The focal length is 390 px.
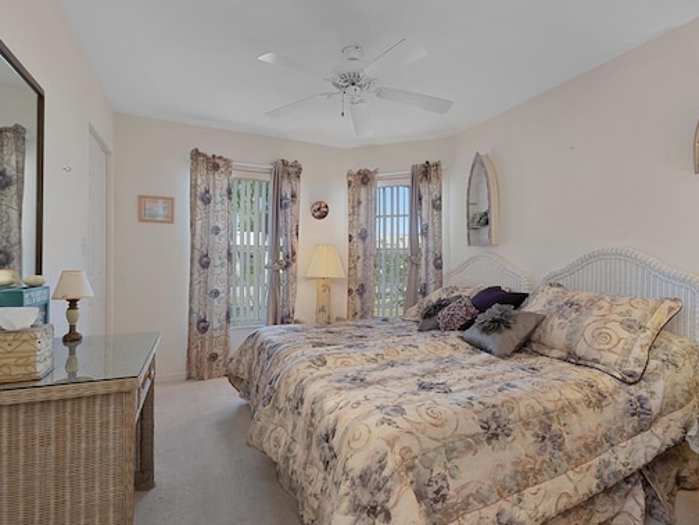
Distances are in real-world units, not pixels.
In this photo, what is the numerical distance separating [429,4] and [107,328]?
3740mm

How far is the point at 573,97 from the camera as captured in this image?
9.48 feet

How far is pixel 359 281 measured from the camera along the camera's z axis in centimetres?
468

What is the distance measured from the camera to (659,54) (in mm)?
2336

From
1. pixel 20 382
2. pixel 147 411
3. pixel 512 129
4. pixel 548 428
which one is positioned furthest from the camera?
pixel 512 129

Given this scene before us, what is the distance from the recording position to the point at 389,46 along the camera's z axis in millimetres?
2524

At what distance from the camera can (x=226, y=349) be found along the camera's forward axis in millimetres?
4195

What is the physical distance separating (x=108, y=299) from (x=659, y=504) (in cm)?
431

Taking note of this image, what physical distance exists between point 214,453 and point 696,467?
2.75 m

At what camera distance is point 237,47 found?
260 cm

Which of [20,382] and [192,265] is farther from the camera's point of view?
[192,265]

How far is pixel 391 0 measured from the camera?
6.81 ft

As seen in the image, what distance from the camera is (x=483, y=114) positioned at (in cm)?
370

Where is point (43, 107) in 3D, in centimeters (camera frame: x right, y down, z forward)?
(-147, -75, 193)

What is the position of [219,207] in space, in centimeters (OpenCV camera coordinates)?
(-137, -58, 419)

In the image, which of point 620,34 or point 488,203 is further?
point 488,203

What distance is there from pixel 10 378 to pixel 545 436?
1.95 m

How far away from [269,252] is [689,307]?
3.70 metres

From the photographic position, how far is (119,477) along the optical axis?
1.39m

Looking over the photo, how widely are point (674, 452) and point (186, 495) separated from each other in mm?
2562

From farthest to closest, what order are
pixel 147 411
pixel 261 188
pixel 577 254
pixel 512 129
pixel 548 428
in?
pixel 261 188, pixel 512 129, pixel 577 254, pixel 147 411, pixel 548 428

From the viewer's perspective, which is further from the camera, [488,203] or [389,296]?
[389,296]

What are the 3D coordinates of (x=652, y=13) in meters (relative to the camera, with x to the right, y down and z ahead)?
(1.68, -1.38, 2.10)
